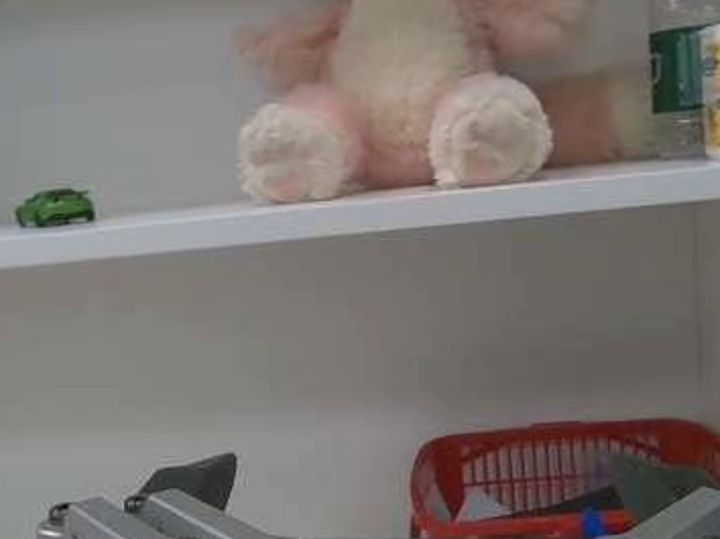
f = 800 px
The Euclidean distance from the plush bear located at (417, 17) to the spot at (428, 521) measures 0.35 metres.
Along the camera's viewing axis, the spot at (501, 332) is 0.70 metres out.
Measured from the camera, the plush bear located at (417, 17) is 0.54 metres away.
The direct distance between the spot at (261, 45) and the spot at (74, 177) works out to 0.24 metres.
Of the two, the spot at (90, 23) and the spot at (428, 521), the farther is the spot at (90, 23).
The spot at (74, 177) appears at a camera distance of 0.72 metres.
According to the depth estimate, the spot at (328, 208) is 0.46 metres from the camera.
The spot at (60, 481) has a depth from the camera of 0.76 metres.
